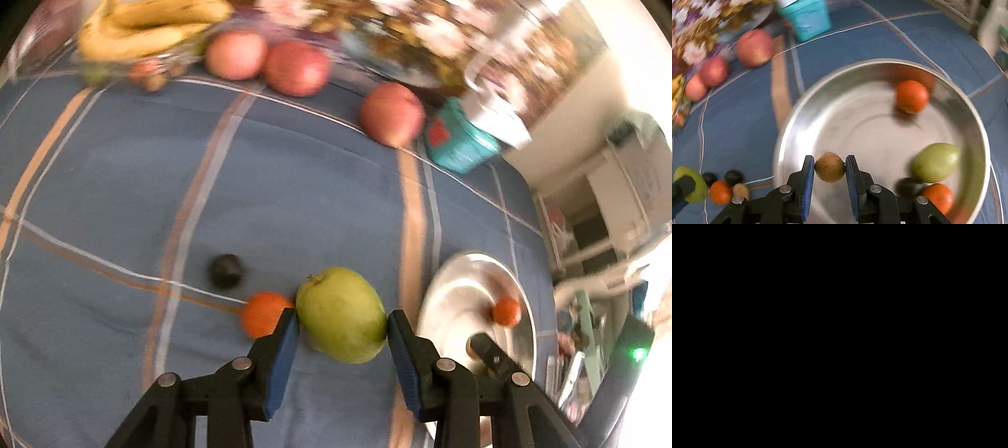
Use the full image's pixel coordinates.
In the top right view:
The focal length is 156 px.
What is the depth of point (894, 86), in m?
0.177
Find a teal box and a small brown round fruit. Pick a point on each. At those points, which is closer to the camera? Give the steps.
Teal box: pixel (807, 15), depth ≈ 22.6 cm
Small brown round fruit: pixel (830, 167), depth ≈ 11.3 cm
Depths: 11.3 < 22.6
Answer: small brown round fruit
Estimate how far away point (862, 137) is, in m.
0.170
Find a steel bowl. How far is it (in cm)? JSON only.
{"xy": [788, 123], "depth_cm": 16.3}
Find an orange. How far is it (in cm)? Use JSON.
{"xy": [912, 96], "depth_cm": 14.1}
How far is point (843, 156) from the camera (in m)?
0.166
